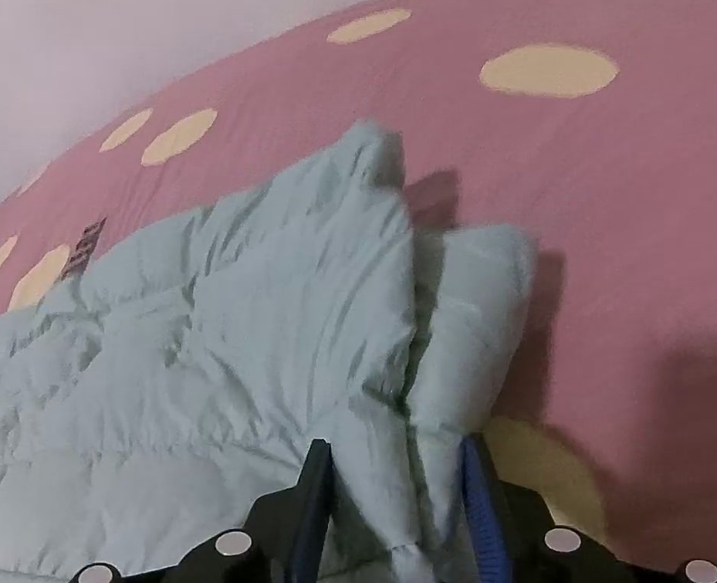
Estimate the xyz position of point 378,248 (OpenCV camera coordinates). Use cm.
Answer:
(0.6, -1.4, 15.4)

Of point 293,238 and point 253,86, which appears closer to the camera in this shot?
point 293,238

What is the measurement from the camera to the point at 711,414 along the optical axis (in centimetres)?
11.3

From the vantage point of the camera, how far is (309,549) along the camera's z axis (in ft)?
0.26

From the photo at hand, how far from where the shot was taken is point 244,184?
1.039 feet

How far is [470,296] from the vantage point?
0.14 metres

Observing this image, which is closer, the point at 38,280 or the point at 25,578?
the point at 25,578

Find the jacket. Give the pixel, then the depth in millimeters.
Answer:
[177,374], 186 millimeters

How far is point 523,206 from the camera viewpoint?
0.671 feet

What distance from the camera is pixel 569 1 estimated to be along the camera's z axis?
0.39 m

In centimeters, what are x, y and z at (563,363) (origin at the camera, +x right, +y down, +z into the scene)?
(6.8, 2.3, 14.7)

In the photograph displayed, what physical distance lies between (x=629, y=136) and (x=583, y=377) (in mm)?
150

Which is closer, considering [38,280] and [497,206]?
[497,206]

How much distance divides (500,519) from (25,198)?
93.9 cm

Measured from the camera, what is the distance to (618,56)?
0.28m

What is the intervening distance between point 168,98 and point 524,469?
0.70 m

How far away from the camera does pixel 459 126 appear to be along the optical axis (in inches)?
10.63

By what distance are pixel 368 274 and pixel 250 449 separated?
70mm
